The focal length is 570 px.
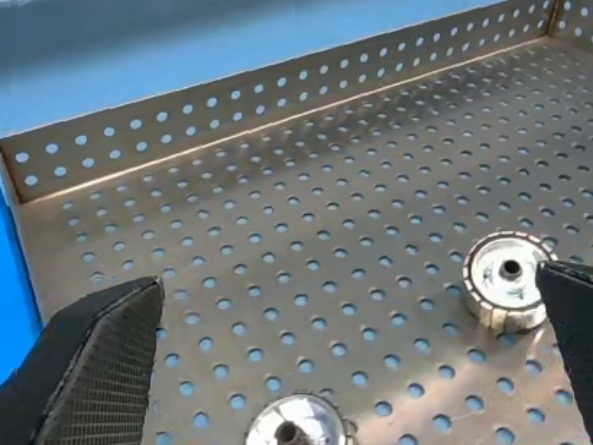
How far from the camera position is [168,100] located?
0.985ft

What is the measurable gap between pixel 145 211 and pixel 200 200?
2.8 centimetres

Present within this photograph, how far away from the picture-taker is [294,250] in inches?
10.45

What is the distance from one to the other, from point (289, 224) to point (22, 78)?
23.4 cm

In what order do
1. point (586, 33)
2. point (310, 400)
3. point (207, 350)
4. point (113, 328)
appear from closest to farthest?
point (113, 328)
point (310, 400)
point (207, 350)
point (586, 33)

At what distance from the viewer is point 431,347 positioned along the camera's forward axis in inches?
8.88

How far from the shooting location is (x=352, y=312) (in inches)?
9.43

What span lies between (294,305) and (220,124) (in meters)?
0.129

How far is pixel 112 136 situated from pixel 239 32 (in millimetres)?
176

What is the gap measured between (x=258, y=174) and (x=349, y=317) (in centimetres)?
10.4

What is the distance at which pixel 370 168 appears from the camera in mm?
309

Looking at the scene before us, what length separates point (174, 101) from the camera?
302 millimetres

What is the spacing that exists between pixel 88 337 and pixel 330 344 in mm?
160

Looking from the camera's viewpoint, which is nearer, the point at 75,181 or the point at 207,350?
the point at 207,350

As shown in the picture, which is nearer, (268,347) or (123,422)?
(123,422)

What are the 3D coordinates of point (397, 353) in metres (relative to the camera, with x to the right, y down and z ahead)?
(0.039, 0.051, 0.224)

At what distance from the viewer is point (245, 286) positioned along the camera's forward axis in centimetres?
25.0

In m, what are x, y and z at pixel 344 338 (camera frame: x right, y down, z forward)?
(0.020, 0.047, 0.229)

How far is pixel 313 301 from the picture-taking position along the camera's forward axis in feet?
0.797

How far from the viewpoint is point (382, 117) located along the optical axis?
345mm

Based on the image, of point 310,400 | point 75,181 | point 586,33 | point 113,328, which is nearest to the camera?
point 113,328

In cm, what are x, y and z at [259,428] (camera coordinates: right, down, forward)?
(-1.2, 6.5, 18.2)

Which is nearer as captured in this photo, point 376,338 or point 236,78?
point 376,338
